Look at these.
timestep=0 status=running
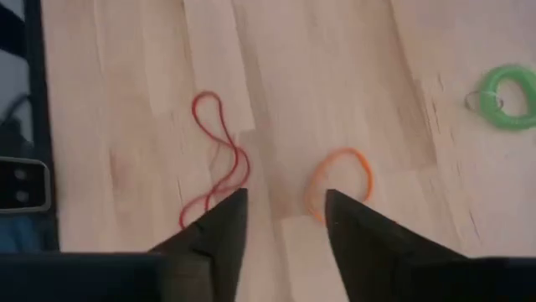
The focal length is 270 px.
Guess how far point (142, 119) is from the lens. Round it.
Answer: ~25 cm
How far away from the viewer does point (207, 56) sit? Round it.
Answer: ~25 cm
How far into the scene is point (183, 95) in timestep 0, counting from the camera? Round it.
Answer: ~25 cm
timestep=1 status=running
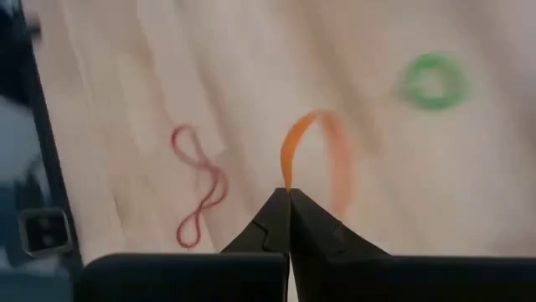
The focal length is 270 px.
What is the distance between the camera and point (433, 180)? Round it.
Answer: ~23 cm
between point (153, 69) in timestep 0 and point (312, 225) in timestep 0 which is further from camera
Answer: point (153, 69) in timestep 0
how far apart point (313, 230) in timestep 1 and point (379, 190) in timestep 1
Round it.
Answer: ~19 cm
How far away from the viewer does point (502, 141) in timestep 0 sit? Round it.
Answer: ~21 cm
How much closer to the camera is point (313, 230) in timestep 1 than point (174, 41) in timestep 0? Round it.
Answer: 18 cm
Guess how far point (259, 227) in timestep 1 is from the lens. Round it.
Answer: ~7 cm
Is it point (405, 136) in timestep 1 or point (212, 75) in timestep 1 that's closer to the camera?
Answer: point (405, 136) in timestep 1
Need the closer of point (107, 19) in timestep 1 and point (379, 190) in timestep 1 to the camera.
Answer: point (379, 190) in timestep 1
